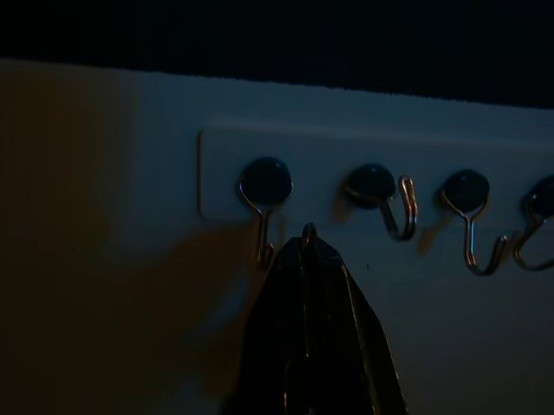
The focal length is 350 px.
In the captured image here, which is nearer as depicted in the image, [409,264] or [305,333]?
[305,333]

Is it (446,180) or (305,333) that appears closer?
(305,333)

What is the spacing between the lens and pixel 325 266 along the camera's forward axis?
0.285 feet

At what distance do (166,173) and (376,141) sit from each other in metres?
0.078

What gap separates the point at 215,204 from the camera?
0.424ft

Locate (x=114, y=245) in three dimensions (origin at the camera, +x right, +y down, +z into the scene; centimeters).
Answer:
(-6.3, 1.4, 13.4)

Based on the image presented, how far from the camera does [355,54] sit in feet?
0.406

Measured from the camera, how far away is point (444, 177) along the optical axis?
0.453 ft

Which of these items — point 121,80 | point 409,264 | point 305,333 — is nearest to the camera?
point 305,333

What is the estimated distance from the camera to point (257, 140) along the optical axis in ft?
0.406

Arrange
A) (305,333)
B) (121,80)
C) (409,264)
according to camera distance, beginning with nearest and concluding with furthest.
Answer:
(305,333), (121,80), (409,264)

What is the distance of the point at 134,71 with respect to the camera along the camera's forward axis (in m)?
0.114

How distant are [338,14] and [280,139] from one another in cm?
4.8

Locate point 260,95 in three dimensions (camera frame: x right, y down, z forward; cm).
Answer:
(-0.6, -4.0, 12.1)

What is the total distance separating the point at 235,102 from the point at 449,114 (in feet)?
0.269

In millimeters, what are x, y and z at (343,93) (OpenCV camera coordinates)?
(24, -42, 126)

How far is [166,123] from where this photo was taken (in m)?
0.120

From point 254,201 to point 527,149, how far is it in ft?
0.371

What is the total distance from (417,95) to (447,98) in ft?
0.042

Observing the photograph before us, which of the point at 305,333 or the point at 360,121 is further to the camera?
the point at 360,121

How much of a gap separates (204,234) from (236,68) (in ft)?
0.203

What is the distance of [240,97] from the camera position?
120 mm

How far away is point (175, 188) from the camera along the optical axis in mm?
128
